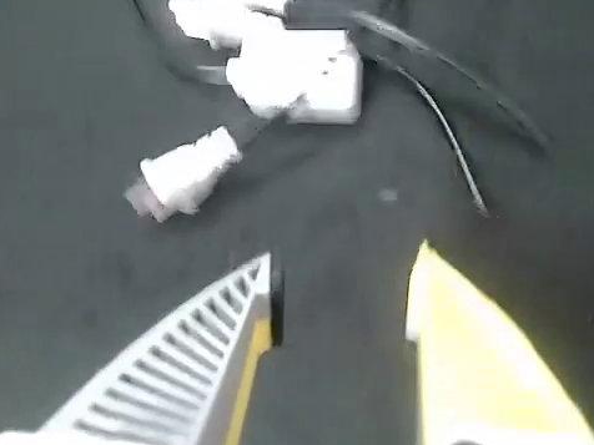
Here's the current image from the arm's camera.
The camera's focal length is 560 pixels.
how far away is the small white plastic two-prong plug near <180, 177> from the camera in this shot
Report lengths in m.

0.25m

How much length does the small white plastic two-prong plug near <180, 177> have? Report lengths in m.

0.05m

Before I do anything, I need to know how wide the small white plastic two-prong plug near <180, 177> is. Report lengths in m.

0.03m

